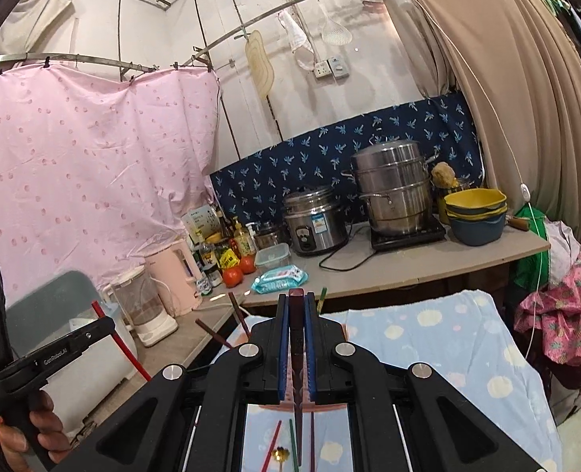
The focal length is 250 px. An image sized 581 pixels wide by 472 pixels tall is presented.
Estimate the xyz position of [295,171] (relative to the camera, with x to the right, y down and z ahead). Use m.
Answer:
(0.025, -0.330, 1.236)

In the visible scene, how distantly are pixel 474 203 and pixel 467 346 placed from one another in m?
0.598

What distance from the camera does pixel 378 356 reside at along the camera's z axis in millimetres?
432

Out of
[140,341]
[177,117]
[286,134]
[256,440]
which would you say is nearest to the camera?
[256,440]

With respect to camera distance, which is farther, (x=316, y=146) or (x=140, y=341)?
(x=316, y=146)

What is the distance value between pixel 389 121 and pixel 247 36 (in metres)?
0.884

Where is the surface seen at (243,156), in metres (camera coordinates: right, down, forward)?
(-0.279, -0.474, 1.404)

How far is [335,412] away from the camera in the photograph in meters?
0.336

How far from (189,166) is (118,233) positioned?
55.9 cm

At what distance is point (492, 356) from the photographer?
0.297m

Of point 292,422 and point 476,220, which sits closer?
point 292,422

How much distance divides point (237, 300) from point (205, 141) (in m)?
0.963

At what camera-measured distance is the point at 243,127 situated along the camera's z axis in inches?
53.06

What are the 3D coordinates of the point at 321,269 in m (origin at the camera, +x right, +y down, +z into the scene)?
(0.113, 0.120, 0.891)

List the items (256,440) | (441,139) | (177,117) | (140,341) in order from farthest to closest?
(177,117), (441,139), (140,341), (256,440)

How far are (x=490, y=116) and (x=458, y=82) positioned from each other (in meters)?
0.209

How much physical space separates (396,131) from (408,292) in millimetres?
755

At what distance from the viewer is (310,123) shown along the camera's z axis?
123.4cm

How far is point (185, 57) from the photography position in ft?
3.743

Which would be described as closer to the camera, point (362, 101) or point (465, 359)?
point (465, 359)

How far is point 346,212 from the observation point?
1.267 m

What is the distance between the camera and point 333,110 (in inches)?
46.37

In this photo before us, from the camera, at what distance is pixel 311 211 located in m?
0.981
